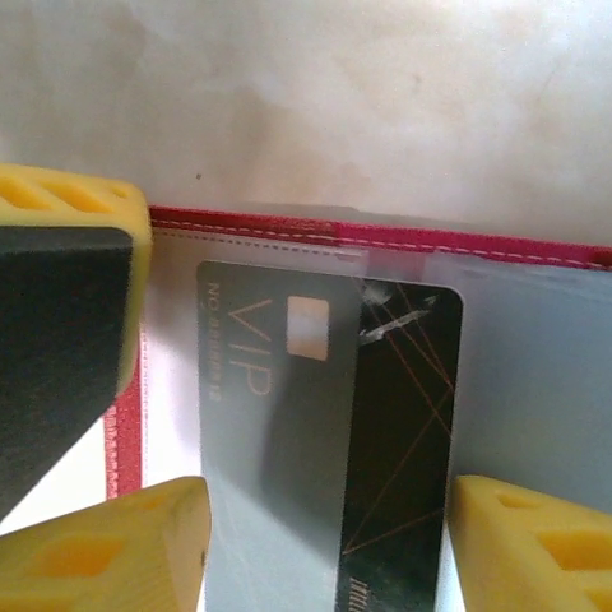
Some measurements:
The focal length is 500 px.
Input: what's the side-to-side gap from the fingers to the card holder @ (x=594, y=384)
Answer in centimeters.
Output: right by 4.6 centimetres
Input: What left/right and up/down correction puts the credit card @ (x=327, y=422) dead ahead of the jaws, in centimeters?
Output: left by 0.0 centimetres, up by 0.7 centimetres
Input: Depth of the card holder @ (x=594, y=384) from the viewer, in centimeters?
Output: ~8.6 centimetres
Input: Suppose you drive the end effector forward by 4 centimetres. Would you still come up short of the credit card @ (x=327, y=422)? Yes or no?
Output: no
Input: What's the tool-frame vertical offset between the gripper's line and the card holder @ (x=594, y=384), in centimeters?
Output: up by 2.4 centimetres
